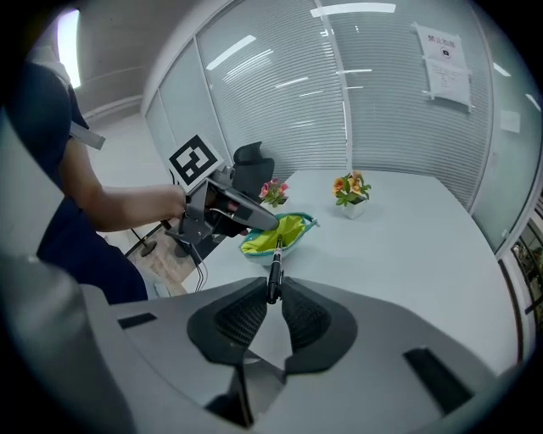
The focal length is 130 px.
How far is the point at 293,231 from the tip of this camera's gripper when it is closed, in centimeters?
12.7

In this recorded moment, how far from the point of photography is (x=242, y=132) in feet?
3.26

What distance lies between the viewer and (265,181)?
2.929 ft

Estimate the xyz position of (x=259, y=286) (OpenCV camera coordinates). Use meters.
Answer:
(-0.012, 0.055, 0.092)

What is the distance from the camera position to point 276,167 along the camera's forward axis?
105.1 cm

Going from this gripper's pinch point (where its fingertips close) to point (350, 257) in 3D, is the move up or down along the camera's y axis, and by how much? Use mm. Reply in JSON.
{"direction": "down", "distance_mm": 54}

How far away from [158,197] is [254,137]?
1019 mm

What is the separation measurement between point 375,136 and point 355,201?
60.6 centimetres

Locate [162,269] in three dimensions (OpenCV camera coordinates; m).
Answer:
(-1.776, 0.859, 1.565)

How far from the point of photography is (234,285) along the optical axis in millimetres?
87

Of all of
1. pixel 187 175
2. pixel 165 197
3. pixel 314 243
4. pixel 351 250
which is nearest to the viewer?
pixel 187 175

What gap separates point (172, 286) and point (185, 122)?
2105 mm

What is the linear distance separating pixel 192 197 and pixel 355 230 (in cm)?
42.3

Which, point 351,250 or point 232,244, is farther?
point 232,244

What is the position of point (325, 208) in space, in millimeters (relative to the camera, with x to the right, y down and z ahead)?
(199, -27, 487)

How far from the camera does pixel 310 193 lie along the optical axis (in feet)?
2.01

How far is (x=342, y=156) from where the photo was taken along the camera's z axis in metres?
0.76

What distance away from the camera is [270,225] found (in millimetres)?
203

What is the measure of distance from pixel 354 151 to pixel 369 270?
769 mm

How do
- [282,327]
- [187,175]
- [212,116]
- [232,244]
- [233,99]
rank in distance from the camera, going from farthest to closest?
[212,116] → [233,99] → [232,244] → [282,327] → [187,175]

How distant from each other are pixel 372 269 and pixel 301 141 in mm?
873

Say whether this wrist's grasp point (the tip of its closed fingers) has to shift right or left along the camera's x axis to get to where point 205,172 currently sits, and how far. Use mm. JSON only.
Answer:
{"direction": "left", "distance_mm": 80}

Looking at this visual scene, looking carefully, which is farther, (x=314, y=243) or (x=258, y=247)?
(x=314, y=243)

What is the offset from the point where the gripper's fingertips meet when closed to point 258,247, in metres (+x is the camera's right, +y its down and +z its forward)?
(-0.019, -0.002, 0.091)

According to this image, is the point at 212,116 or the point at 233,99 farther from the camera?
the point at 212,116

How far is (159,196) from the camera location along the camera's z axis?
167 mm

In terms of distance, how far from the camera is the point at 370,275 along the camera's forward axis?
241 millimetres
